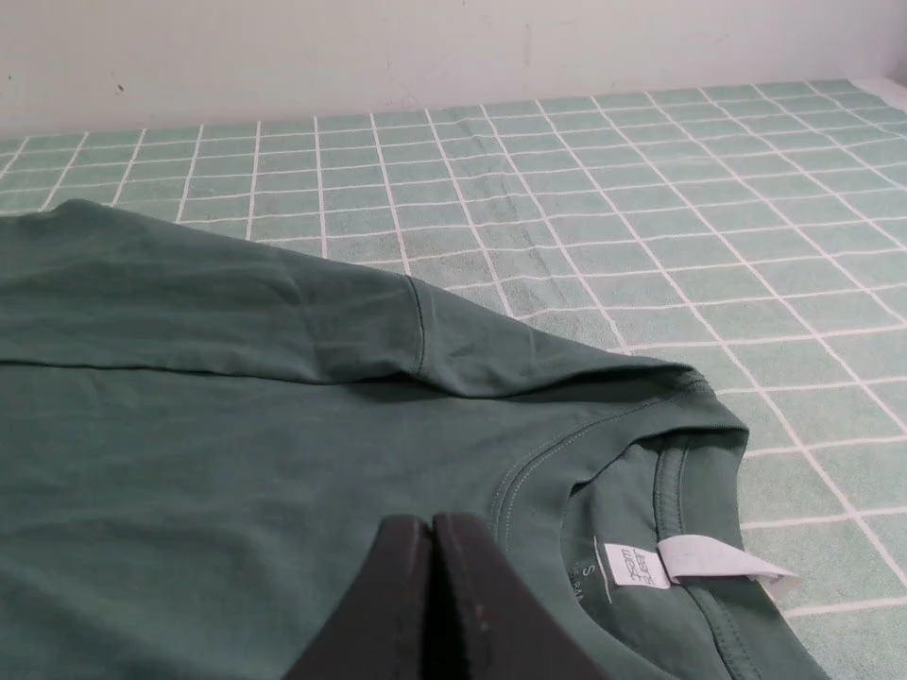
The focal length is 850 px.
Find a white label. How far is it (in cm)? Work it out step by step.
Position in the image: (635, 565)
Edges: (608, 564), (663, 568)
Size in the image = √((663 - 608)² + (568 - 564)²) = 55 px
Physical size ≈ 1.9 cm
Depth = focal length · physical size / size in the image = 850 · 1.9 / 55 = 29.4 cm
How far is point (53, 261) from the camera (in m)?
0.519
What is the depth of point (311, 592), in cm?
30.9
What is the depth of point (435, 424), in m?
0.388
